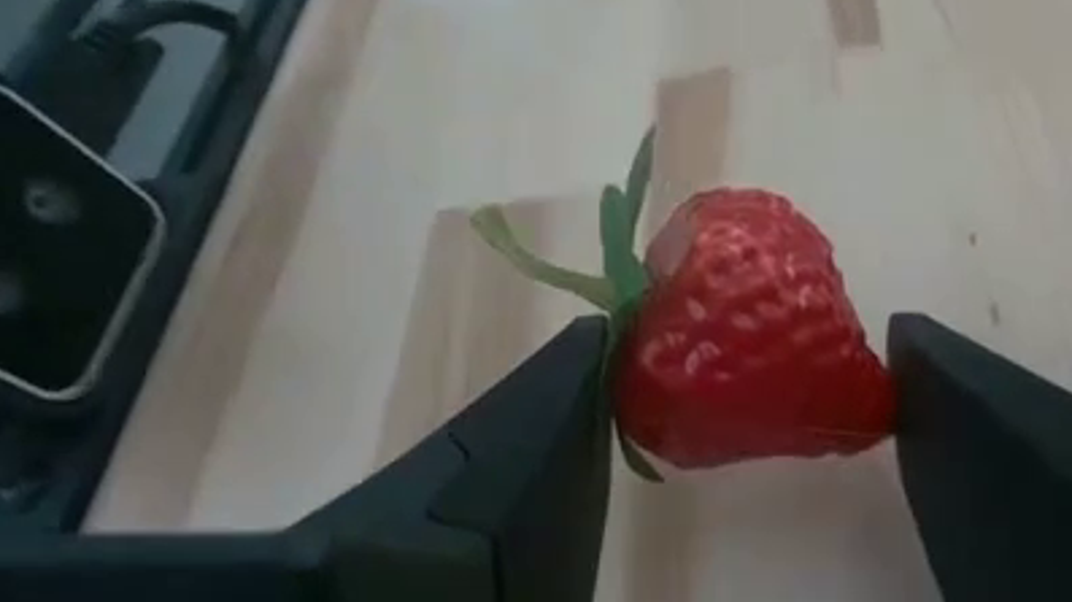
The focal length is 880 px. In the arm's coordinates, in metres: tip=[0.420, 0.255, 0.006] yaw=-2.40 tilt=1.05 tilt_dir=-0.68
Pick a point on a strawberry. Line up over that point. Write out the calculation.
Strawberry: pixel (743, 333)
Going straight down, the gripper lands at: (753, 347)
Offset right in the picture ≈ 0.001 m
Offset up in the picture ≈ -0.004 m
Picture right, in the arm's axes = (cos(yaw), sin(yaw)) = (cos(-2.40), sin(-2.40)) = (-0.737, -0.675)
Picture up, in the arm's axes = (-sin(yaw), cos(yaw)) = (0.675, -0.737)
Move = offset right × picture right + offset up × picture up = 0.001 × (-0.737, -0.675) + (-0.004) × (0.675, -0.737) = (-0.003, 0.002) m
New position = tip + move = (0.420, 0.255) + (-0.003, 0.002) = (0.417, 0.257) m
Distance to move = √((-0.003)² + 0.002²) = 0.004 m
Already lined up (within 0.02 m)? 0.004 < 0.02, so yes
